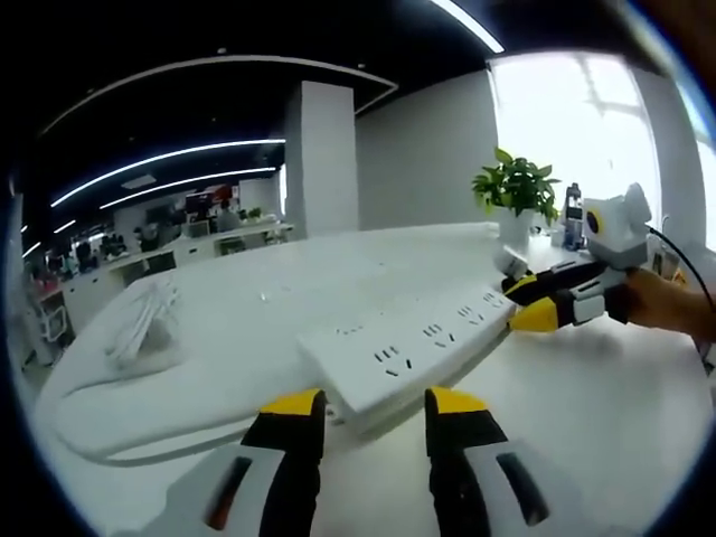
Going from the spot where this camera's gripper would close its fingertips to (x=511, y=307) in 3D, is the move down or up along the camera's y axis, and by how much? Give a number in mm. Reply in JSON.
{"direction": "up", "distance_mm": 25}

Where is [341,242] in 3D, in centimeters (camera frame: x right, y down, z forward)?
(-9.3, -13.4, 78.7)

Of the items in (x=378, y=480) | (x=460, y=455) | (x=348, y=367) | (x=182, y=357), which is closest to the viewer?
(x=460, y=455)

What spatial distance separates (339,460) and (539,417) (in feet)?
0.406

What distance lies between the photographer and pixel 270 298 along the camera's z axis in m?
0.322

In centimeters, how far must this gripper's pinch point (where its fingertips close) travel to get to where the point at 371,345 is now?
2.8

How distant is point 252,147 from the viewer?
156.62 inches

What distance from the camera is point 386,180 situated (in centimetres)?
330.2

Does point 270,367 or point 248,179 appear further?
point 248,179

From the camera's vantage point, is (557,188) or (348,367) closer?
(348,367)

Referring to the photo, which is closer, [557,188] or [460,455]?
[460,455]

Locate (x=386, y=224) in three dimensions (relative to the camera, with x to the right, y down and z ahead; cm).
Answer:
(25.6, -87.6, 351.2)

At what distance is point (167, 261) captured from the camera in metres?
1.632

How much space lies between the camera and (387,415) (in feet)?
0.393

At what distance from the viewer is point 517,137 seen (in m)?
1.663

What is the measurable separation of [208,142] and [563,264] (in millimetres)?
4891

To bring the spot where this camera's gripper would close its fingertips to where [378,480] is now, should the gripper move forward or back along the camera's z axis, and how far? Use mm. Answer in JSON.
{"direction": "back", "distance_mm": 39}

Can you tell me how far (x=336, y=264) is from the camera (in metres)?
0.487

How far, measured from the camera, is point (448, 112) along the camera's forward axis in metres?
2.166

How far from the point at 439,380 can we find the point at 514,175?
875 mm

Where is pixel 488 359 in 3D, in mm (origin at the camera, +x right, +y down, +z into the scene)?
(98, 64, 171)

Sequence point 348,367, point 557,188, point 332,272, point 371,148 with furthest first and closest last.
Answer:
1. point 371,148
2. point 557,188
3. point 332,272
4. point 348,367

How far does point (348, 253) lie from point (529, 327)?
47.2 cm

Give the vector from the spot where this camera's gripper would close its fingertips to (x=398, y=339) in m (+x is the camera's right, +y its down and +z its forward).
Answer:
(0.022, -0.012, 0.032)

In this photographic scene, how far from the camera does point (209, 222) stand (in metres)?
3.112

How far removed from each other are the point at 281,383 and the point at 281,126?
4.527 meters

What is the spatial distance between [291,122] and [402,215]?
197.5 centimetres
